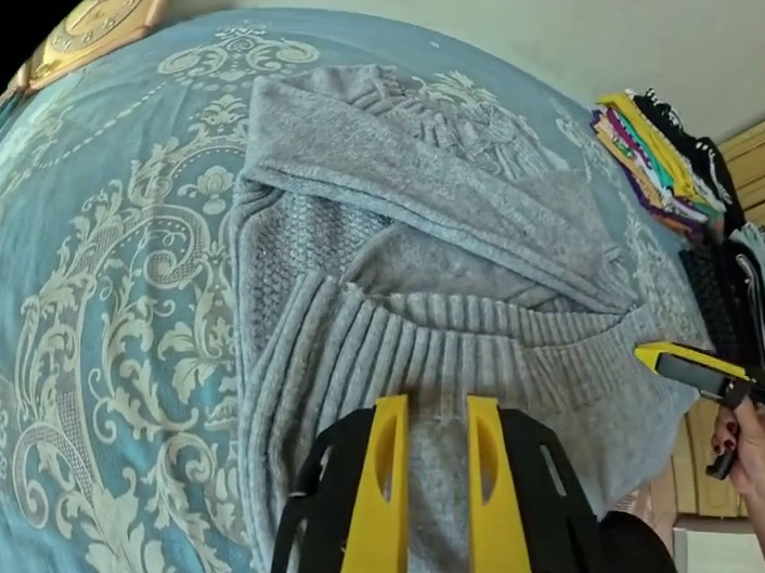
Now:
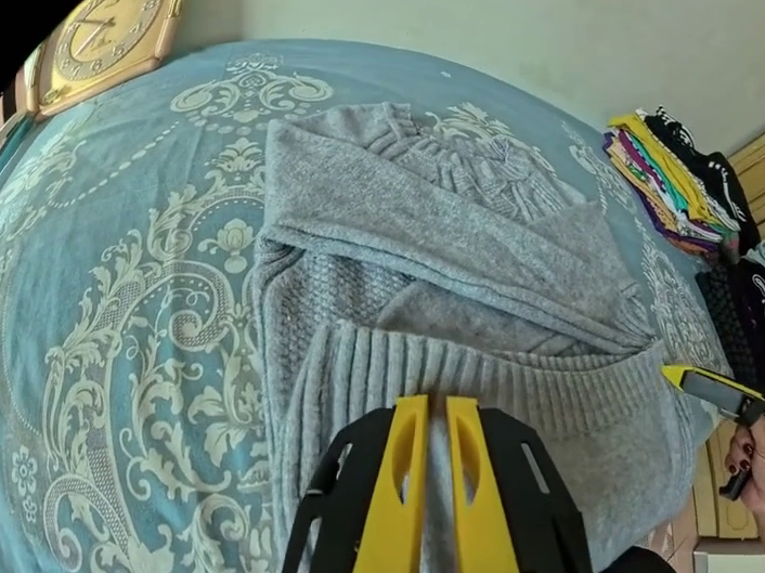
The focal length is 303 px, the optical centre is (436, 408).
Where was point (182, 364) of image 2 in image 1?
[154, 301]
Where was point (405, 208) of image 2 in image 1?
[387, 157]
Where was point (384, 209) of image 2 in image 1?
[365, 157]
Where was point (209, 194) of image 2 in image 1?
[192, 144]
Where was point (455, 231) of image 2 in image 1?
[436, 181]
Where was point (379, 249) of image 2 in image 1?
[359, 190]
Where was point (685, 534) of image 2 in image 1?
[664, 509]
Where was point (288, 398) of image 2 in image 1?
[262, 335]
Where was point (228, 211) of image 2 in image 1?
[209, 160]
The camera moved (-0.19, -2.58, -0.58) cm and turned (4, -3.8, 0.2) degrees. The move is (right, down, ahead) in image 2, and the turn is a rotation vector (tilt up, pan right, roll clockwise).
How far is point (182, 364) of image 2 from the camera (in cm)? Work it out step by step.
Match in image 1: (154, 301)
Lens distortion: too large to triangulate
Depth by eye ≈ 14.7 cm
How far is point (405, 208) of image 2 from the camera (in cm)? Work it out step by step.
Match in image 1: (387, 157)
Lens distortion: too large to triangulate
Depth by eye ≈ 22.3 cm
